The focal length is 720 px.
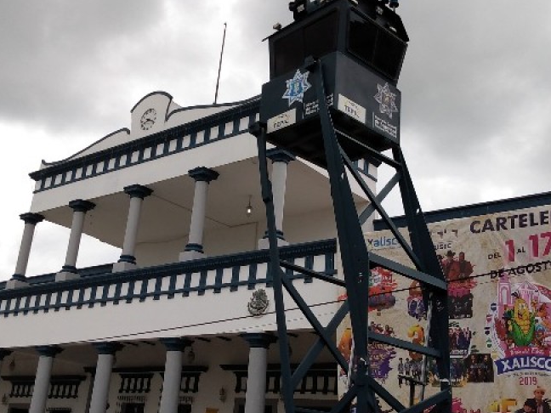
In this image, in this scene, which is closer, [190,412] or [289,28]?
[289,28]

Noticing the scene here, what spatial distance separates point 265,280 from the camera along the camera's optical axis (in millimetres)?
15613

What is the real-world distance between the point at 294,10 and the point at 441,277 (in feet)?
13.3

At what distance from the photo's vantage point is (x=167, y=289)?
17640 millimetres

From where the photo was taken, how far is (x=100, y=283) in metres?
19.4

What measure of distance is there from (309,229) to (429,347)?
13.1 m

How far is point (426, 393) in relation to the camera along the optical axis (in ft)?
42.6

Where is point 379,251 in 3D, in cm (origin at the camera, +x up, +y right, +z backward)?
(-89, 204, -1402)

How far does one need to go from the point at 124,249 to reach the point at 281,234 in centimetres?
546

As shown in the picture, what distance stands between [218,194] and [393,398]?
12891 millimetres

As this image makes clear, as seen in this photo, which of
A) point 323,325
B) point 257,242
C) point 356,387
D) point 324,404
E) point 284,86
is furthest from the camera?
point 257,242

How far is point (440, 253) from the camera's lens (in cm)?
1327

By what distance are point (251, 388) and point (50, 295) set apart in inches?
335

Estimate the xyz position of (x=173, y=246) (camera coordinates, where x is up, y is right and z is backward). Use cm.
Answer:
(-143, -360, -2530)

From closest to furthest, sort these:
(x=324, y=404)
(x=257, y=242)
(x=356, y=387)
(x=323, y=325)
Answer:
(x=356, y=387) → (x=323, y=325) → (x=324, y=404) → (x=257, y=242)

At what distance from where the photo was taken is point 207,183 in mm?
18733

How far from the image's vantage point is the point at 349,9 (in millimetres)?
9070

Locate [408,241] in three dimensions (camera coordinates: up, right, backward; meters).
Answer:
(-0.69, 2.62, -14.12)

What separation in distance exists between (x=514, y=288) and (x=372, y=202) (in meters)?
4.51

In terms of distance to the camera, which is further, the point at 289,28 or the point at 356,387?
the point at 289,28

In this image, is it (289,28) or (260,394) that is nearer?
(289,28)

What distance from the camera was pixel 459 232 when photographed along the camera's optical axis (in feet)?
43.1

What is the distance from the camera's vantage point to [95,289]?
766 inches
